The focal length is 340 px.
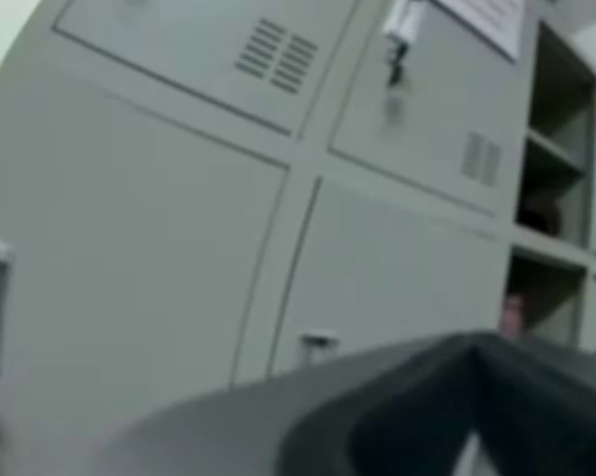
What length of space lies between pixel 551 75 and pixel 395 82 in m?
0.526

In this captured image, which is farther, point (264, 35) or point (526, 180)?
point (526, 180)

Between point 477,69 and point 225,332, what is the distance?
0.455 meters

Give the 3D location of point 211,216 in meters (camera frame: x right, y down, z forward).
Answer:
(-0.077, -0.018, 0.334)

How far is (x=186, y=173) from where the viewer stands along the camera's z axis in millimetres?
328

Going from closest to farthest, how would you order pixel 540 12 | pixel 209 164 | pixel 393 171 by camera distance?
pixel 209 164, pixel 393 171, pixel 540 12

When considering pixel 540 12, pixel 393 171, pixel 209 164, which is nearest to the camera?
pixel 209 164

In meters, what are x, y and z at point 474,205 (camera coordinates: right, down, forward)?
(0.225, -0.038, 0.407)

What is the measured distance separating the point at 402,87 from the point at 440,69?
0.241ft

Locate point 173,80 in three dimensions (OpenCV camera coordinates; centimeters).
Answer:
(-12.4, -13.7, 32.0)

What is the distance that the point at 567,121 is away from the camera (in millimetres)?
612

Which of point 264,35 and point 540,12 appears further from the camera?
point 540,12

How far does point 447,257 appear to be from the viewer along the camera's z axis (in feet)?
1.301

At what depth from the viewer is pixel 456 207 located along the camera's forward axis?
0.399 metres

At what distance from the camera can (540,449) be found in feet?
0.207

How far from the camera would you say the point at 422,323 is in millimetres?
388

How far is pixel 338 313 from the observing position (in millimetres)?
365

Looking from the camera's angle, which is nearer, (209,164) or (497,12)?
(209,164)

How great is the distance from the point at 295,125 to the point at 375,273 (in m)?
0.175

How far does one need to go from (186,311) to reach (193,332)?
0.061ft

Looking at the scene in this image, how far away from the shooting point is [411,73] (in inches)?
14.89

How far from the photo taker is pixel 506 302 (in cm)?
53.5

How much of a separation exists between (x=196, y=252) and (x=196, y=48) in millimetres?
187
